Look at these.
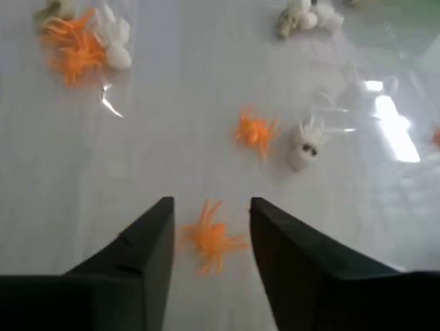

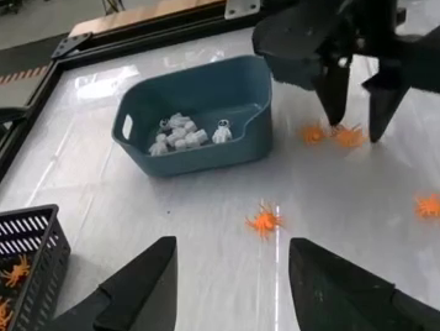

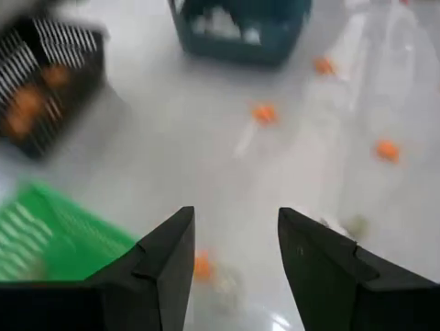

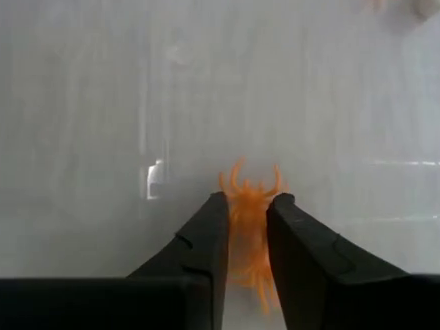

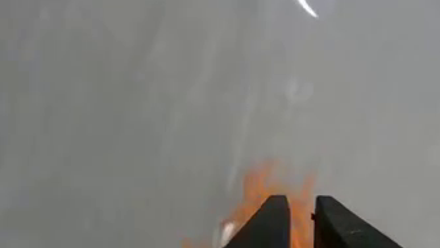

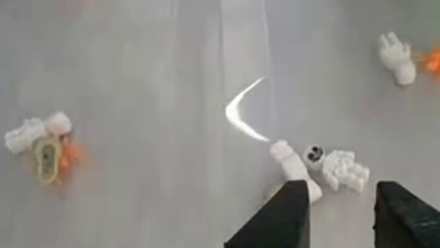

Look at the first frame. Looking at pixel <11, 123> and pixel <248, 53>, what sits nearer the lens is pixel <11, 123>.
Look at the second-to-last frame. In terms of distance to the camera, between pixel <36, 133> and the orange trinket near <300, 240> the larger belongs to pixel <36, 133>.
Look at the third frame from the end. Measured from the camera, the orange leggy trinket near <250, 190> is eleven centimetres away.
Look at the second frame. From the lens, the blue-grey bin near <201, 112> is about forty-five centimetres away.
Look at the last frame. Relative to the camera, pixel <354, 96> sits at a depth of twenty-eight centimetres.
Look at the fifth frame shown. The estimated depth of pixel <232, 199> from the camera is fourteen centimetres.
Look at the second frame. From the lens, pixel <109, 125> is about fifty centimetres away.
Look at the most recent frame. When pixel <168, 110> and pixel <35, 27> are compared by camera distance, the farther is pixel <35, 27>.
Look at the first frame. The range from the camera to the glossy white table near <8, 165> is twelve centimetres.
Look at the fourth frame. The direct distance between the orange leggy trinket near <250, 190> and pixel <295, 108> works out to four centimetres.
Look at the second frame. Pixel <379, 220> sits thirty-one centimetres from the camera.
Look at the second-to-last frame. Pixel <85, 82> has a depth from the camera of sixteen centimetres.
